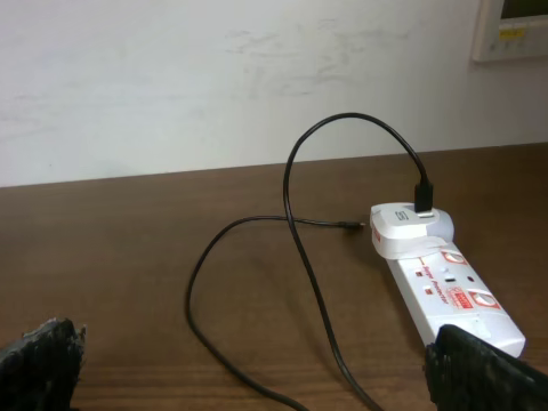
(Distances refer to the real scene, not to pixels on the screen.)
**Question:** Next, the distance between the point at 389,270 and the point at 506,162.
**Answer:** 34.1 centimetres

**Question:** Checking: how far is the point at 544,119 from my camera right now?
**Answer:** 62.1 centimetres

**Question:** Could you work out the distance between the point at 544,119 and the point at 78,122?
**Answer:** 75.8 centimetres

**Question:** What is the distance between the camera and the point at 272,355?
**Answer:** 29.6 centimetres

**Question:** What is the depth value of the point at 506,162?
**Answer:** 58.2 centimetres

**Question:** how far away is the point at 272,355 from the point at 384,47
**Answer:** 46.9 centimetres

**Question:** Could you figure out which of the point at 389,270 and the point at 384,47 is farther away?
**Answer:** The point at 384,47

